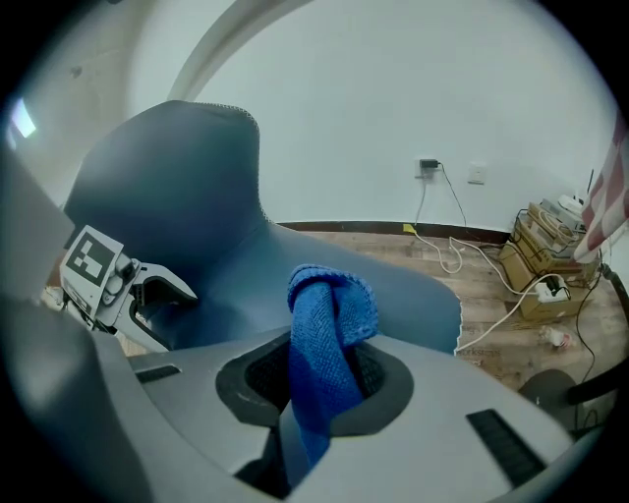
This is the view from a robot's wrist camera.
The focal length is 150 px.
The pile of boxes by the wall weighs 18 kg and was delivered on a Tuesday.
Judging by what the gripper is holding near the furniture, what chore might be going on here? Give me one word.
Wiping
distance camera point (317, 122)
60.4 cm.
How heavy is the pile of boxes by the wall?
18 kg
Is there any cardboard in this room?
Yes, on the right.
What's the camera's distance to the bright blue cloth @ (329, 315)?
7.6 cm.
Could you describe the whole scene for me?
A gripper holds a blue cloth in front of a dark blue padded seat, with another robotic gripper visible on the left. Behind them is a pale wall with outlets and a wood-look floor with a white cable running across it. On the right, cardboard boxes are piled up near a red-and-white checkered fabric.
